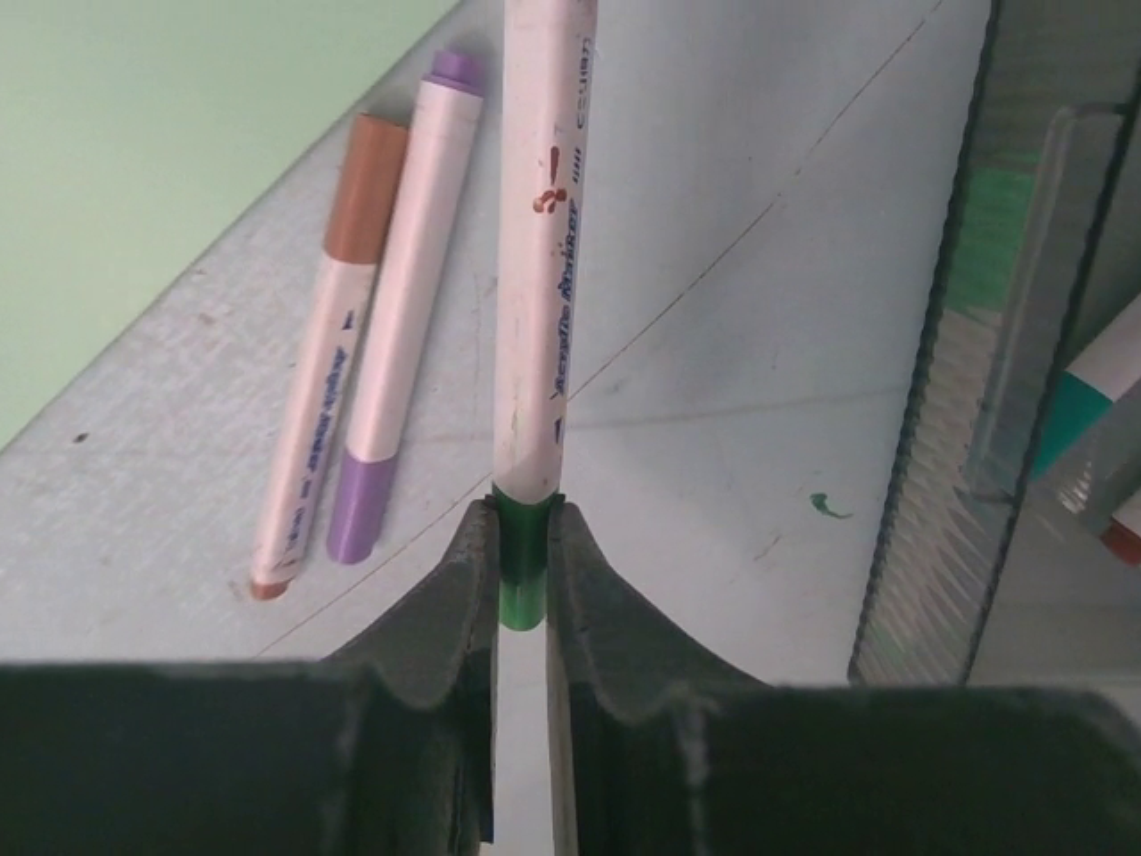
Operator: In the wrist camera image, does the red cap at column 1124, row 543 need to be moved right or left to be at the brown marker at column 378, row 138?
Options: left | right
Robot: left
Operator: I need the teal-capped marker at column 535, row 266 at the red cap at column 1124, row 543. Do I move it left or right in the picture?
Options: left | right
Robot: right
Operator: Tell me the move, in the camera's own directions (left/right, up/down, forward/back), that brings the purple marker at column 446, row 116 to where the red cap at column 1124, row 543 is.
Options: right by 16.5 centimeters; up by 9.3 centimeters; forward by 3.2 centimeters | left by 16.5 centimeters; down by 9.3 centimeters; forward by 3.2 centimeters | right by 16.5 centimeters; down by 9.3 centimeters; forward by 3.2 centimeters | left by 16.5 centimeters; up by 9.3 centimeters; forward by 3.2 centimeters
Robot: right by 16.5 centimeters; down by 9.3 centimeters; forward by 3.2 centimeters
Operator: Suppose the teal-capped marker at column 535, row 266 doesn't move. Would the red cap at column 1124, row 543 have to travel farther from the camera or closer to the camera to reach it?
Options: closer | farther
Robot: closer
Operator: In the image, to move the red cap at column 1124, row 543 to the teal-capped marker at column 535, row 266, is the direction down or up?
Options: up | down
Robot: up
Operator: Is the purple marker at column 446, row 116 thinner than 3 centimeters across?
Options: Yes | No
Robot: Yes
